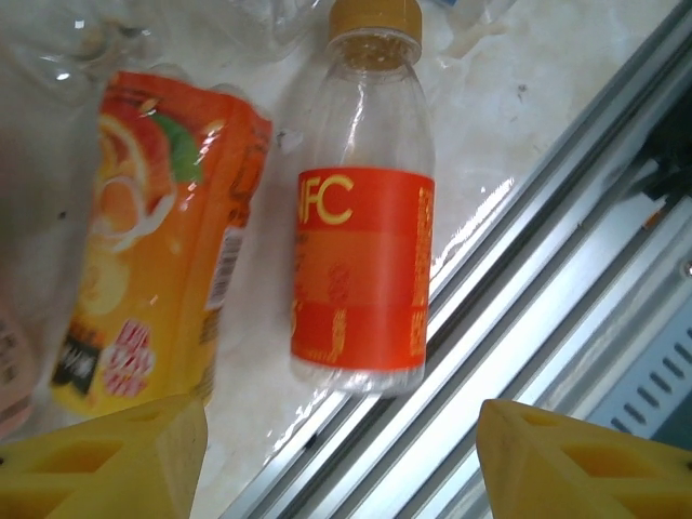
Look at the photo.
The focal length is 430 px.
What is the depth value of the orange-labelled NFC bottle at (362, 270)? approx. 0.156 m
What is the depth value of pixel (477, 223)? approx. 0.220 m
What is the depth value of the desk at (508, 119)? approx. 0.217 m
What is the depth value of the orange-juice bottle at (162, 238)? approx. 0.148 m
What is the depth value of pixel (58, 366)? approx. 0.154 m
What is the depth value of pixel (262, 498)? approx. 0.222 m
